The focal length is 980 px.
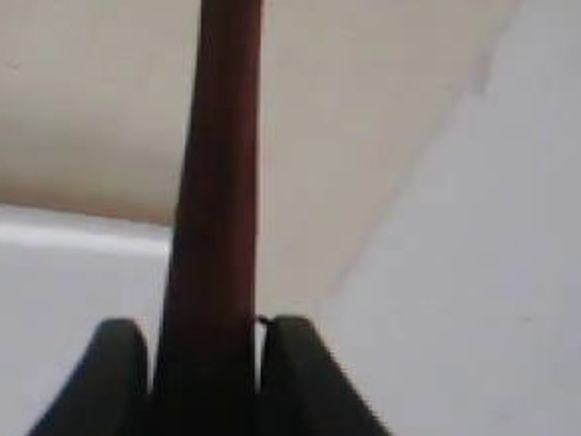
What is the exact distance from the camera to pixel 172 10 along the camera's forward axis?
31.3cm

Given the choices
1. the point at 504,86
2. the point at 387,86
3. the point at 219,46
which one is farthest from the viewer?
the point at 504,86

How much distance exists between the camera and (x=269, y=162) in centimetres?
41.6

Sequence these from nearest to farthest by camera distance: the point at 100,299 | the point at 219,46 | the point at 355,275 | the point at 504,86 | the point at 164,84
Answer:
the point at 219,46 → the point at 164,84 → the point at 100,299 → the point at 504,86 → the point at 355,275

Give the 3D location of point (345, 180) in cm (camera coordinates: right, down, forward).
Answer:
(2.6, -1.8, 47.6)

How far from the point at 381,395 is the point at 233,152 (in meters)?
0.444

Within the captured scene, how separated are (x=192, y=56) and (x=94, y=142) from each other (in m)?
0.045

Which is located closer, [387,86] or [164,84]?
[164,84]

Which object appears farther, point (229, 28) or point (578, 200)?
point (578, 200)

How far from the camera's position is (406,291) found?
52.8 centimetres

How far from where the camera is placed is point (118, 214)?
36.2cm

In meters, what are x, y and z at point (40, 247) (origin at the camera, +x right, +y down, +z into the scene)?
(-0.087, 0.011, 0.340)

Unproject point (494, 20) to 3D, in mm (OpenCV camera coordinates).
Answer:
(99, -96, 481)

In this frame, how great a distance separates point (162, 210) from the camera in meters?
0.381

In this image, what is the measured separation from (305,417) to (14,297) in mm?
272

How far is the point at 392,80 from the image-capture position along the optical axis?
0.447 metres

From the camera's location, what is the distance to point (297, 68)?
0.387m

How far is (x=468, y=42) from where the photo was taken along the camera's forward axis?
475 millimetres

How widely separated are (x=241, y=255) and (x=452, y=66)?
1.278ft

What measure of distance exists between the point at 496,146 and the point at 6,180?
0.270m

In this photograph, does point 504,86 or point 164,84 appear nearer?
point 164,84

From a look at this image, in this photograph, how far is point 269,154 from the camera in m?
0.412

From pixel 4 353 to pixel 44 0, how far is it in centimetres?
14.9
